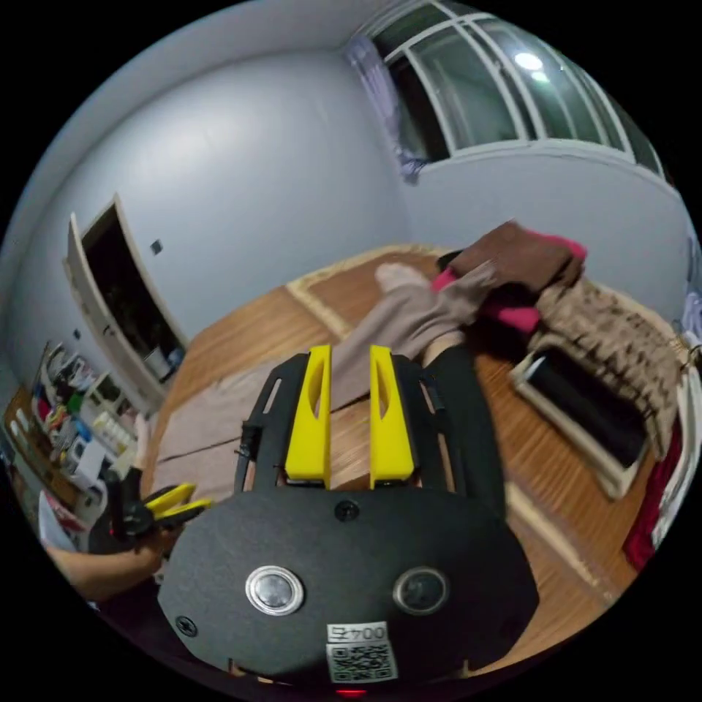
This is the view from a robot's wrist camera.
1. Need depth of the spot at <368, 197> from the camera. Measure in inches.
Around 68.4 in.
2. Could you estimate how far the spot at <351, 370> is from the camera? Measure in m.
Around 0.405 m.
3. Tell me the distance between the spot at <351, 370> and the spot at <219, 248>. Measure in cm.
Around 191.1 cm.
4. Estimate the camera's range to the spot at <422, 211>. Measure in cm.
Around 180.6 cm.
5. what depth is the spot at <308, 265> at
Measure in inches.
Around 73.0 in.
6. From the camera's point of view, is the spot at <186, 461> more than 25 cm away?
Yep.
